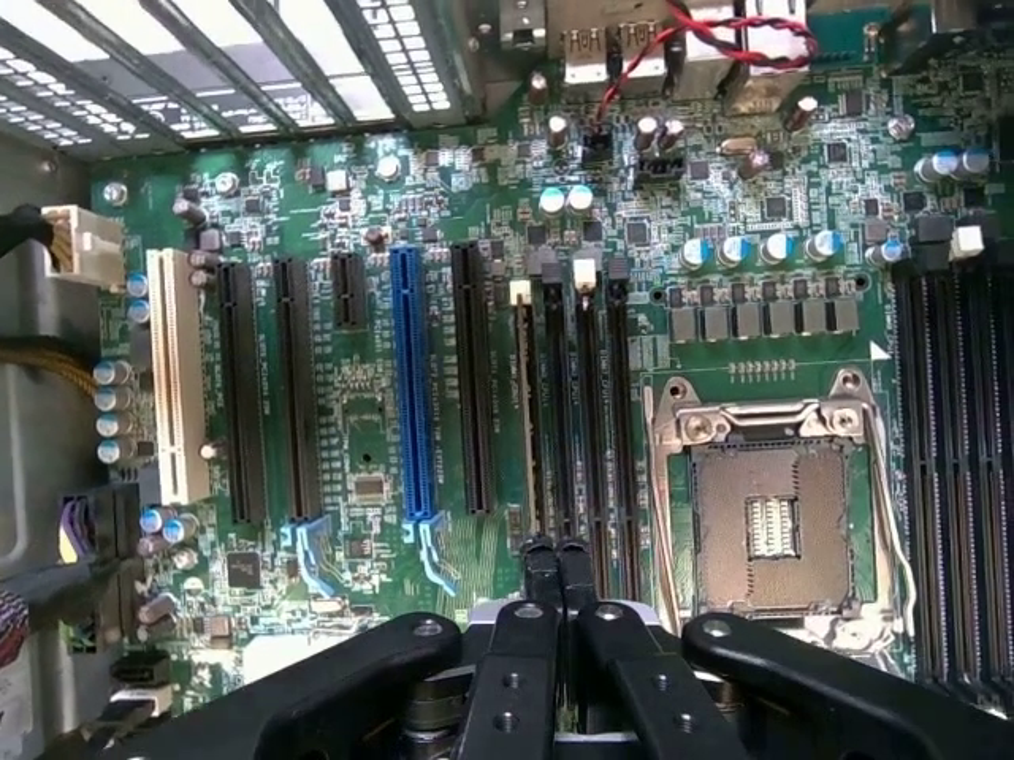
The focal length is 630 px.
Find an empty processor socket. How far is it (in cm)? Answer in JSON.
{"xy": [770, 524], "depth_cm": 20.5}
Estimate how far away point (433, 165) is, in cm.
21.4
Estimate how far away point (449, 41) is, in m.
0.16
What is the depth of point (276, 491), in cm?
21.9
